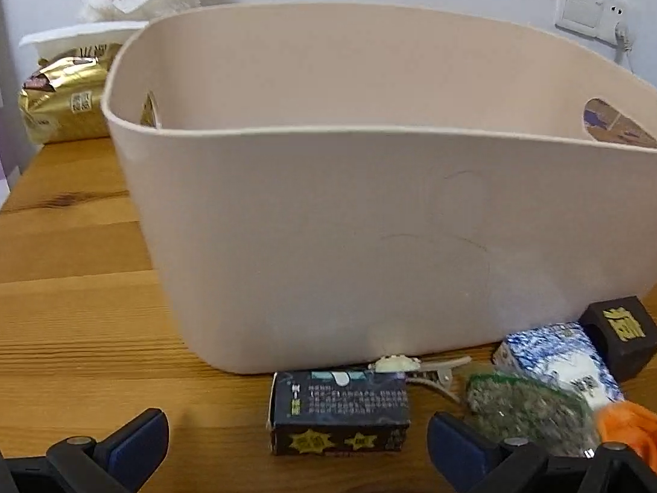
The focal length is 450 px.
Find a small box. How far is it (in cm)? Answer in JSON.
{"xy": [350, 411], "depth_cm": 15.8}
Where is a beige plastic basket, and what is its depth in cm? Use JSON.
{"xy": [350, 182], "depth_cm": 11.1}
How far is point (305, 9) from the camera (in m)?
0.239
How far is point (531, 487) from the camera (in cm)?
8.0
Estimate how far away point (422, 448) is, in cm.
17.2
